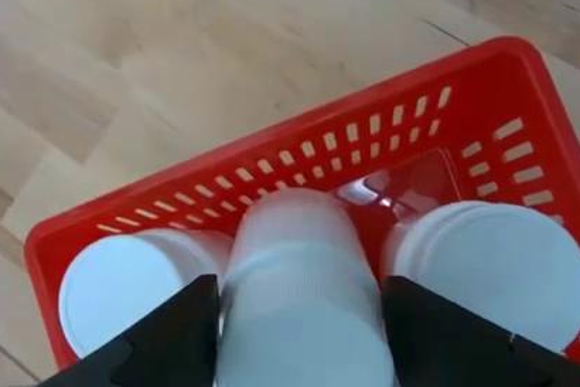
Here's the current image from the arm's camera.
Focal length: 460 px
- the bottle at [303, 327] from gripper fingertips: 2.4 centimeters
